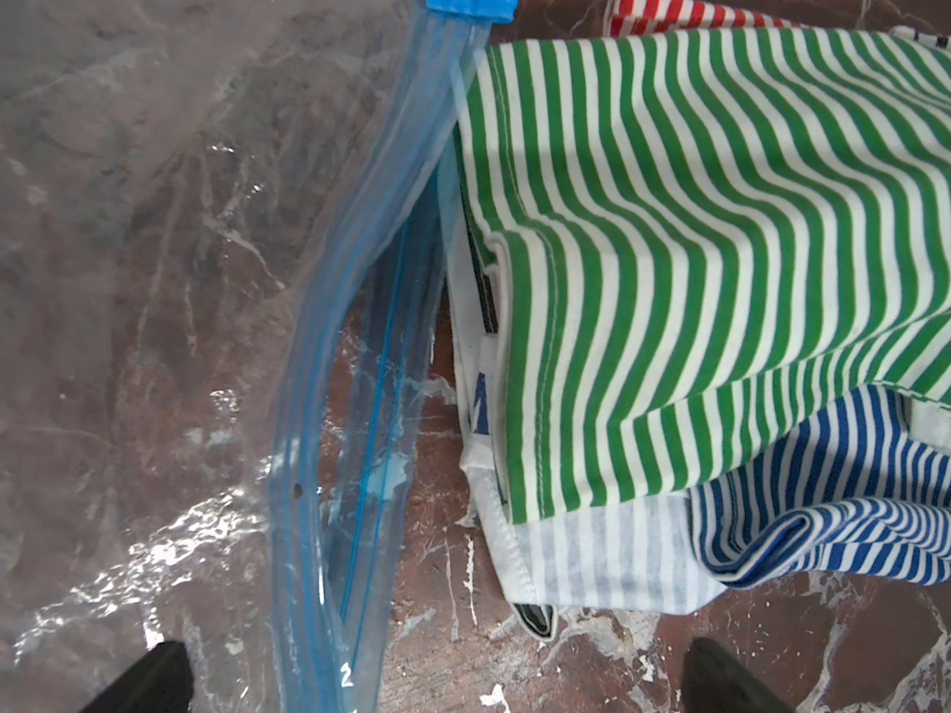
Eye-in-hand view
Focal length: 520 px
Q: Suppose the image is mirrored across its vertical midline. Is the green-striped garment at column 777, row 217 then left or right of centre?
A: left
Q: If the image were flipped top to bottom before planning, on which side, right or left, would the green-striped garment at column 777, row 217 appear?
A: right
